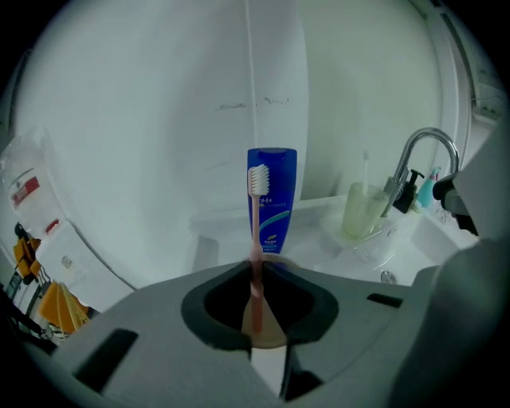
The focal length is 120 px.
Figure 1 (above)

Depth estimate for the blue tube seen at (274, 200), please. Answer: 12.9 cm
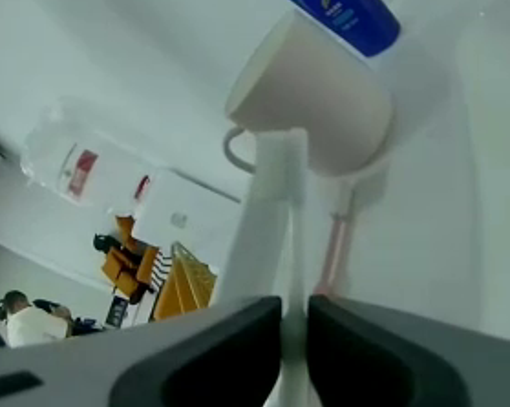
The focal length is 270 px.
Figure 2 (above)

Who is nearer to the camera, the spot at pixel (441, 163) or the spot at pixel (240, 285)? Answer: the spot at pixel (441, 163)
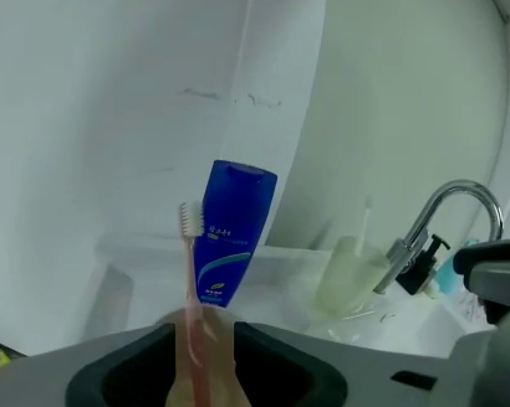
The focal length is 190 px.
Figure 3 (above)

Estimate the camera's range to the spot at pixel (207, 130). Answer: 21.0 cm
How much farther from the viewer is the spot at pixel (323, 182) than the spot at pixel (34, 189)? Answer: 30.3 cm
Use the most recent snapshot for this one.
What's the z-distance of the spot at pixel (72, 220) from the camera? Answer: 18.3 cm
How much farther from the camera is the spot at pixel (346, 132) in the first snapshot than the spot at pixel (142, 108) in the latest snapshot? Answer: 13.7 cm
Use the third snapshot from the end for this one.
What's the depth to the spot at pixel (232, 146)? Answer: 19.0 cm
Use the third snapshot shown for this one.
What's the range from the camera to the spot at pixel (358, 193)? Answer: 49.2 cm
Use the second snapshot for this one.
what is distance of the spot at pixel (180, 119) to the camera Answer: 67.1 cm
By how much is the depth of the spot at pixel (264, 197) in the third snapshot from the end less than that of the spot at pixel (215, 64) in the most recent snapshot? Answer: 6.1 cm
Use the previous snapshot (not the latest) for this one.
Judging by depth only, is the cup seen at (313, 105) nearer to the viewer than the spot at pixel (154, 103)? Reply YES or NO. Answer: YES
